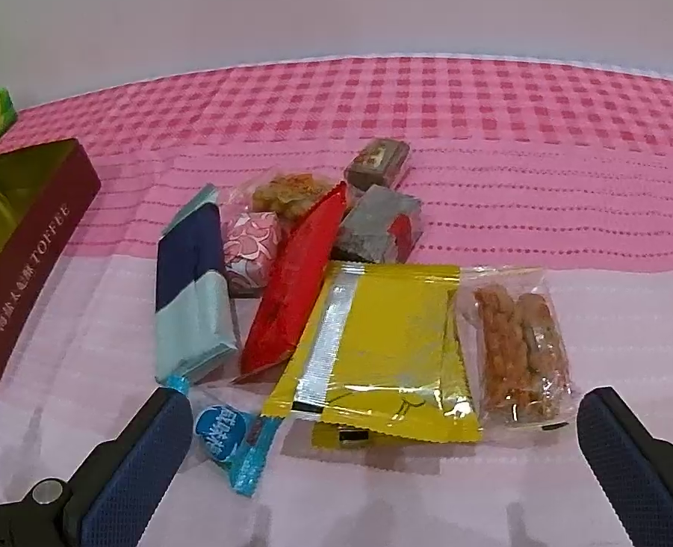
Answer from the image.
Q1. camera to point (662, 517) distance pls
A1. 56 millimetres

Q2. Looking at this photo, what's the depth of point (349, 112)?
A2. 389 millimetres

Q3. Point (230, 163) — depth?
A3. 363 millimetres

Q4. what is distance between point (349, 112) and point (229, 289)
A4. 206 millimetres

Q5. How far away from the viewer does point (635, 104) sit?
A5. 359 millimetres

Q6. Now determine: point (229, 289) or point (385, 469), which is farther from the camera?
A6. Point (229, 289)

